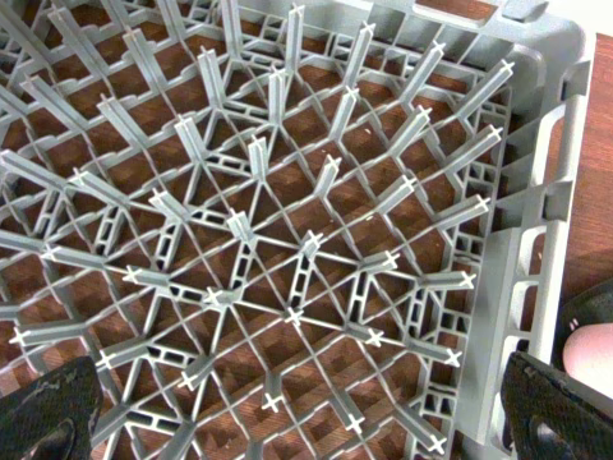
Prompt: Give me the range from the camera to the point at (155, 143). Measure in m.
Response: It's 0.363 meters away.

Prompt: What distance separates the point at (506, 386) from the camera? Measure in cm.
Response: The point at (506, 386) sits about 9.4 centimeters away.

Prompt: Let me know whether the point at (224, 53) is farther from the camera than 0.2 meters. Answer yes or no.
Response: yes

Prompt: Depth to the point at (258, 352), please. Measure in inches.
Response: The depth is 13.2 inches.

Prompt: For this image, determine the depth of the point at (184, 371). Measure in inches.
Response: The point at (184, 371) sits about 11.7 inches away.

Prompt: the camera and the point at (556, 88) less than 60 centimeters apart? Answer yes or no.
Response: yes

